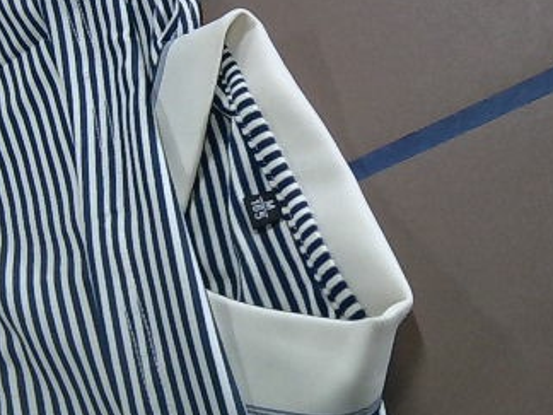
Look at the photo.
<question>farther from camera: the spot at pixel (468, 135) or the spot at pixel (241, 33)?</question>
<answer>The spot at pixel (241, 33).</answer>
<question>What's the depth of the spot at pixel (110, 364) in this frame? Use inches.</question>
<answer>Roughly 12.4 inches.</answer>
<question>If I drew a straight line from the spot at pixel (166, 101) to the spot at pixel (238, 205), how long would it be? Use inches.</question>
<answer>Roughly 2.7 inches.</answer>
<question>Are the camera and the spot at pixel (166, 101) separated by more than 32 inches?</question>
<answer>No.</answer>
<question>Tell me the distance from the viewpoint to the spot at pixel (238, 205). Use inches.</question>
<answer>Roughly 12.8 inches.</answer>
<question>Next, the distance between the spot at pixel (110, 364) and the spot at pixel (468, 135). Use inches.</question>
<answer>Roughly 6.6 inches.</answer>
<question>Give me the depth of the spot at pixel (390, 255). Use inches.</question>
<answer>Roughly 11.3 inches.</answer>
<question>How far away does the spot at pixel (273, 23) sit from the point where this was shot? Use inches.</question>
<answer>Roughly 14.5 inches.</answer>
